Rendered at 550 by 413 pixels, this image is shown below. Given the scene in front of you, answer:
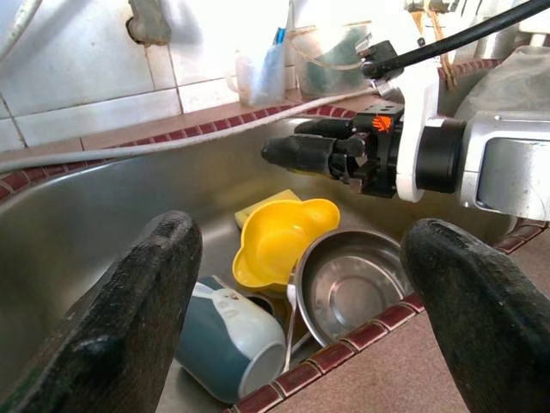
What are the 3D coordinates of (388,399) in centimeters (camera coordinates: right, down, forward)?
(4.4, 7.8, 13.7)

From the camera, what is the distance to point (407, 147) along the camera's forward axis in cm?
21.2

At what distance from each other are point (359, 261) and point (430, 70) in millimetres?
227

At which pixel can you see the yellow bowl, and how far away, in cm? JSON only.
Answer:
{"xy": [280, 236], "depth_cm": 42.3}

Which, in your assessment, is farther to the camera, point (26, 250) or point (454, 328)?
point (26, 250)

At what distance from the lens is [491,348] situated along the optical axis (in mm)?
65

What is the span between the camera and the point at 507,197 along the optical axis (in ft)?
0.630

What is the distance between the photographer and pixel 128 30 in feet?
1.356

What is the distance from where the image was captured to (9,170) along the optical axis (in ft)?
1.141

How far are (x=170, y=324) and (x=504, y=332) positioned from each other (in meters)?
0.067

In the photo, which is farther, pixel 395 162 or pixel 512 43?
pixel 512 43

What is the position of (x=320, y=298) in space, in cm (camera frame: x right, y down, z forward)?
(4.3, 9.5, 34.8)

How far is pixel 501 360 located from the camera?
0.063 meters

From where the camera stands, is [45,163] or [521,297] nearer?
[521,297]

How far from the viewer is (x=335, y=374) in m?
0.148

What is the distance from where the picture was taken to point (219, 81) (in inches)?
19.64

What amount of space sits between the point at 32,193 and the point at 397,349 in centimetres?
36.0
